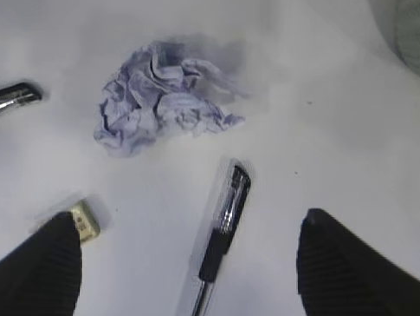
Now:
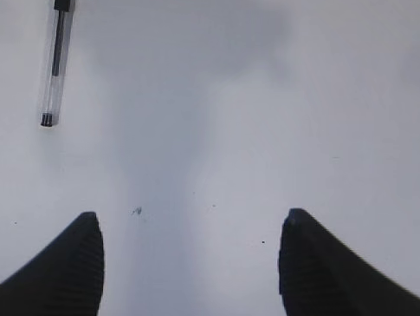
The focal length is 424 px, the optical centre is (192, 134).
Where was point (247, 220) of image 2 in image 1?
out of view
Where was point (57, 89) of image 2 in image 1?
out of view
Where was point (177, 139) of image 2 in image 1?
out of view
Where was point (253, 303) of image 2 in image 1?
out of view
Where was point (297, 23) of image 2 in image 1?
out of view
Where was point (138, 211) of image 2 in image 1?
out of view
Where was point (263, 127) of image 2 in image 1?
out of view
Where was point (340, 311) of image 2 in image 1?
on the gripper
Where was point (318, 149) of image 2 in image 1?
out of view
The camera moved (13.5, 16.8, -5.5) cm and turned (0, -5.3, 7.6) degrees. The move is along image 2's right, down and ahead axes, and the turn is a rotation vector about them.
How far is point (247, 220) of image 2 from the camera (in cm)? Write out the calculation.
Match in image 1: out of view, so can't triangulate
Depth ≈ 31.1 cm
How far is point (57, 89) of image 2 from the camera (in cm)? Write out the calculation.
Match in image 1: out of view, so can't triangulate
Depth ≈ 31.2 cm
